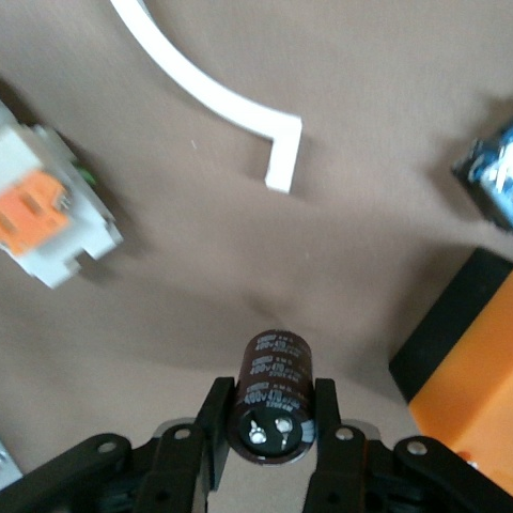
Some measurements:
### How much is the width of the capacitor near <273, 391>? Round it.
Side to side, the width of the capacitor near <273, 391> is about 0.03 m.

